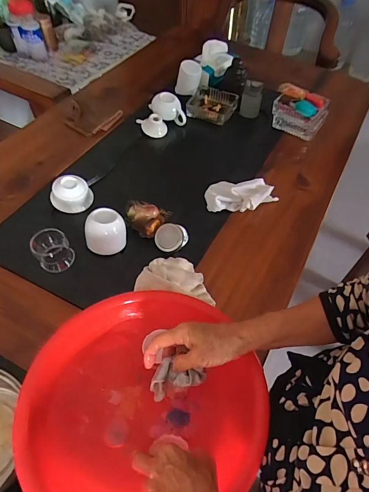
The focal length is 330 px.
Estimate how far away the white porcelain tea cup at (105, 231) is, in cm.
63.5
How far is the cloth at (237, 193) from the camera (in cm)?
72.9
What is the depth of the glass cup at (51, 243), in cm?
60.6
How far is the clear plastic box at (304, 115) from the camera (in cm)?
89.2
